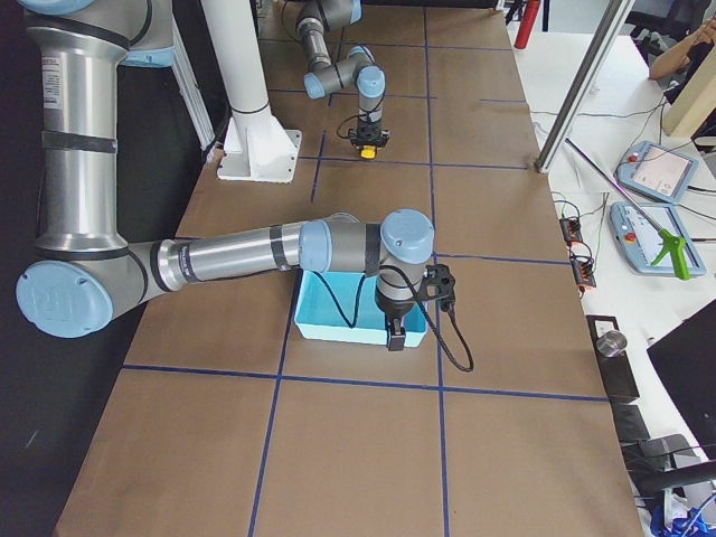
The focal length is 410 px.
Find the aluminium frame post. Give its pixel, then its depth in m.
(582, 88), 1.174 m
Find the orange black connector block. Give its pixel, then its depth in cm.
(583, 267), 128.5 cm
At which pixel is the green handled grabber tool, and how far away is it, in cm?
(675, 244), 123.9 cm
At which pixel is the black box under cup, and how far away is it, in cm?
(618, 377), 106.2 cm
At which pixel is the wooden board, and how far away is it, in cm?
(695, 101), 159.7 cm
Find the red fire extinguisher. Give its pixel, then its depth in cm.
(529, 16), 199.0 cm
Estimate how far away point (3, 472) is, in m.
0.810
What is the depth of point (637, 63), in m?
2.055
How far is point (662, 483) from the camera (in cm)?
94.2
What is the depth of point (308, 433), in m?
0.948
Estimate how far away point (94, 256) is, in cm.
57.6
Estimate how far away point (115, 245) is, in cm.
60.2
